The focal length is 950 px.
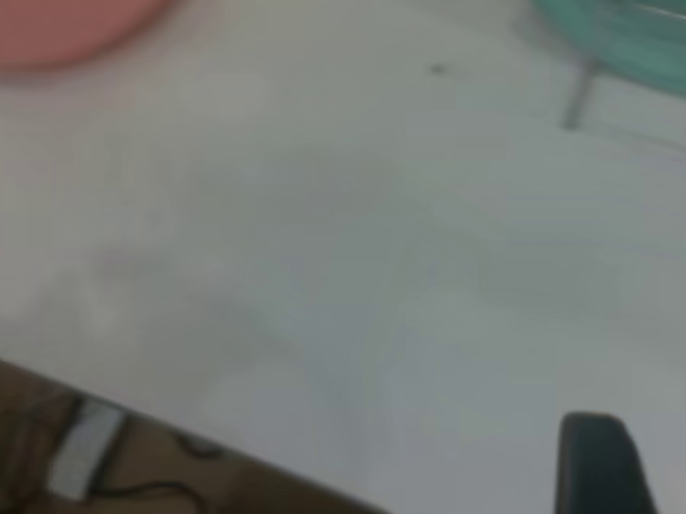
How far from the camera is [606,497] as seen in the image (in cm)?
9.9

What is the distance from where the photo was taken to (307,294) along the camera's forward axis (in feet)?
1.653

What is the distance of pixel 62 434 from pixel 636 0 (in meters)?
1.196

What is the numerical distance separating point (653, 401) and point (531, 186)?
13.2 centimetres

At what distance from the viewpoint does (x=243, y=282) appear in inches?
20.30

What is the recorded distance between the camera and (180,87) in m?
0.587

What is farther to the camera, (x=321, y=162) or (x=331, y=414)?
(x=321, y=162)

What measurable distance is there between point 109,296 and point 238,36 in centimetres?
18.2

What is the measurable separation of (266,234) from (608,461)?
0.426m

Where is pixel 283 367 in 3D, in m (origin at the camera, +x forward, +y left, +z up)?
(0.488, 0.030, -0.056)

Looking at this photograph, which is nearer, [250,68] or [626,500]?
[626,500]

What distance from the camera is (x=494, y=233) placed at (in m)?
0.497

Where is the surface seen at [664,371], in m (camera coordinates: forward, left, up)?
(0.445, -0.151, -0.054)

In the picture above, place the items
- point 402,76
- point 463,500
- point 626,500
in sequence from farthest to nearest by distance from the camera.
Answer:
point 402,76 → point 463,500 → point 626,500

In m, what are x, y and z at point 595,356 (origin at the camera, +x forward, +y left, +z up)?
(0.455, -0.121, -0.048)

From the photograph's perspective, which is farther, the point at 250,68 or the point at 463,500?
the point at 250,68

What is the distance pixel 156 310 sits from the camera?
51.9cm

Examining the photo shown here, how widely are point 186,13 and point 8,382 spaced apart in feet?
3.461

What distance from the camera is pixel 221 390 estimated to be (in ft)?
1.605

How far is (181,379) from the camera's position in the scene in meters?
0.497

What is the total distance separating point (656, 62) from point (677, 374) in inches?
6.87

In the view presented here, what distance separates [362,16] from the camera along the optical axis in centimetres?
58.3

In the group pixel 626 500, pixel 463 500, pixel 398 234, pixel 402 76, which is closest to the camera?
pixel 626 500
